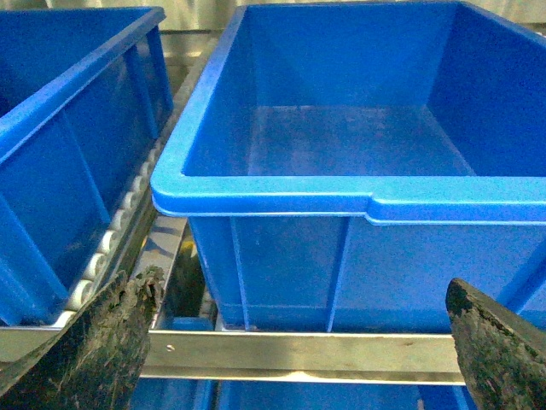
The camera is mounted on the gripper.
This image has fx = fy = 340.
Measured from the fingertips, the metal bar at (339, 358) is 21 cm away.
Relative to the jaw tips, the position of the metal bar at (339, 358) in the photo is lower.
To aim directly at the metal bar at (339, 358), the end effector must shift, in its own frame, down.
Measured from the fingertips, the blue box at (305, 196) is 7 cm away.
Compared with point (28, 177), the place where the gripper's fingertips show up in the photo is lower.
